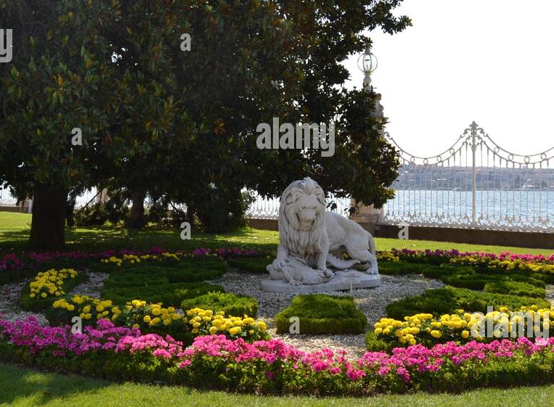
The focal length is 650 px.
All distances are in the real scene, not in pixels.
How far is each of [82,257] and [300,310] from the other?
5370 mm

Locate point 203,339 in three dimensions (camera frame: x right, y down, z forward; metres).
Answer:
(-0.62, 1.15, 5.57)

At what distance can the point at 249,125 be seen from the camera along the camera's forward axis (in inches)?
433

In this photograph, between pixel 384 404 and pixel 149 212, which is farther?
pixel 149 212

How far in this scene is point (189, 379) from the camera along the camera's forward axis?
5013 mm

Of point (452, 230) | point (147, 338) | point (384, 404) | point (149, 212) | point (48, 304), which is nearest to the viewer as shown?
point (384, 404)

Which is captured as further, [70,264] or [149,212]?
[149,212]

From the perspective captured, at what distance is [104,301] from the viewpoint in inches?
271

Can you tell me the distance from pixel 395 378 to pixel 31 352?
9.97 feet

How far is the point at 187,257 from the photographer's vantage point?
37.3ft

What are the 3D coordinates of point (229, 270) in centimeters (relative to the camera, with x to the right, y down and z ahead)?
(-80, 112, 1096)

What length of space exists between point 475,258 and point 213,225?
29.4ft

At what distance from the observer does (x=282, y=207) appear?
889 centimetres

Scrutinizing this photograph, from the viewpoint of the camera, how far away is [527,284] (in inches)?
345

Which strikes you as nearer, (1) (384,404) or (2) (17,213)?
(1) (384,404)

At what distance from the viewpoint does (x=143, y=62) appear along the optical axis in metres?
9.07

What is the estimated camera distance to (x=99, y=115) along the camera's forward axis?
328 inches

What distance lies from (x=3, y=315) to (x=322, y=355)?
4.10 meters

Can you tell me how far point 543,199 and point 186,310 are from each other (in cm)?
1040

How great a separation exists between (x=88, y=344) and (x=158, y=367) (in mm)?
744

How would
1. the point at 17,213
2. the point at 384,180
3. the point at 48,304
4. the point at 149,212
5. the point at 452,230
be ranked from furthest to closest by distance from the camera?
the point at 17,213 > the point at 149,212 > the point at 452,230 > the point at 384,180 > the point at 48,304

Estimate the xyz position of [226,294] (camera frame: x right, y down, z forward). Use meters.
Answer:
(-0.60, 1.08, 7.73)

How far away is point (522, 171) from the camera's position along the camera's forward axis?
14932 mm
